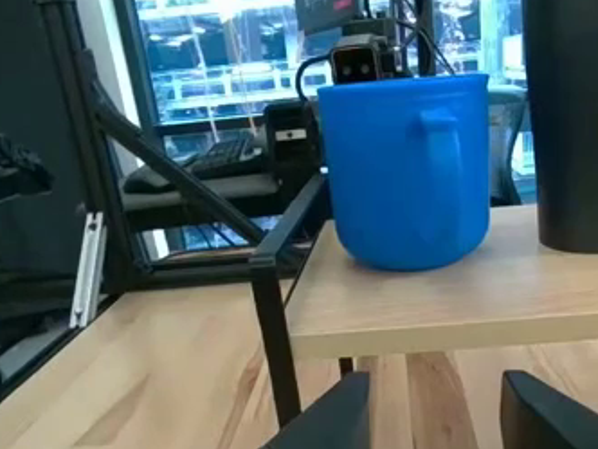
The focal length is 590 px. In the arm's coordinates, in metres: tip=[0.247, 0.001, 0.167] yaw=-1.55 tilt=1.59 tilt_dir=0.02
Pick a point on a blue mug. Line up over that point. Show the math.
Blue mug: at (406, 125)
Spot straight below the gripper: below the image
Gap right in the image ≈ 0.001 m
Gap up in the image ≈ 0.171 m
Image right, in the arm's axes = (cos(yaw), sin(yaw)) = (cos(-1.55), sin(-1.55)) = (0.021, -1.000)
Image up, in the arm's axes = (-sin(yaw), cos(yaw)) = (1.000, 0.021)
Move = gap right × image right + gap up × image up = 0.001 × (0.021, -1.000) + 0.171 × (1.000, 0.021) = (0.171, 0.003) m
Target = tip + move = (0.247, 0.001) + (0.171, 0.003) = (0.418, 0.004) m
Distance to move = √(0.171² + 0.003²) = 0.171 m
Lined up already (within 0.02 m)? 0.171 ≥ 0.02, so no
